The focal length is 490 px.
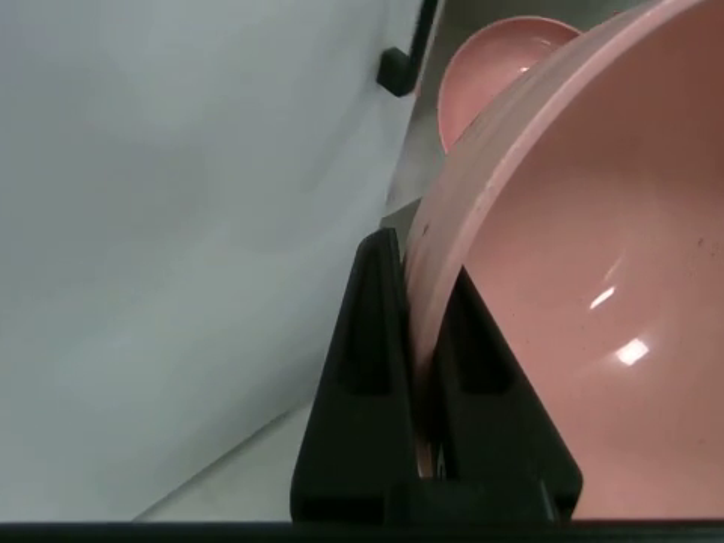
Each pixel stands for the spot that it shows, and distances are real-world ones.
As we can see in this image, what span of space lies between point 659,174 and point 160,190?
213 mm

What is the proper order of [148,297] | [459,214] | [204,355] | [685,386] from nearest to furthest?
[459,214], [685,386], [148,297], [204,355]

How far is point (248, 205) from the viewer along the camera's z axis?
0.30 m

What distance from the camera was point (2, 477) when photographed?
32.6 cm

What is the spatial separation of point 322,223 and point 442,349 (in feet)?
0.95

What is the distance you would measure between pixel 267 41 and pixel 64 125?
0.09 metres

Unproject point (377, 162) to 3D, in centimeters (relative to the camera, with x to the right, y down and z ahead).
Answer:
(1.2, -7.9, 36.2)

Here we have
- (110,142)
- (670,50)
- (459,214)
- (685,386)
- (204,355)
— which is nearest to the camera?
(459,214)

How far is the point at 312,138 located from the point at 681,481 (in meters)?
0.24

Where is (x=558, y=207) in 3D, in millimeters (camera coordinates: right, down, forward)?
(62, -20, 154)

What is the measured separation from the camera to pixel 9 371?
0.867 ft

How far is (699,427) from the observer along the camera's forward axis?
15.8 cm

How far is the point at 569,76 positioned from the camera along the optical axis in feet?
0.28

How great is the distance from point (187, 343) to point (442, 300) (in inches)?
12.16

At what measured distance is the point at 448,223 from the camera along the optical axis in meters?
0.09

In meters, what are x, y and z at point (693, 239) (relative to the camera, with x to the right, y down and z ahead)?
(0.109, -0.011, 0.160)

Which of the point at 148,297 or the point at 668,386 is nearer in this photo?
the point at 668,386

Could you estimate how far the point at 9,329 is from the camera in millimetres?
245

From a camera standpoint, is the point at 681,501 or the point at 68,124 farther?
the point at 68,124

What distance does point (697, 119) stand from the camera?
0.454 feet

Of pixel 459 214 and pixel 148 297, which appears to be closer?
pixel 459 214

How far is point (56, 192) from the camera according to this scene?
8.27 inches

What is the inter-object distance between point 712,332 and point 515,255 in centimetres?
7.4
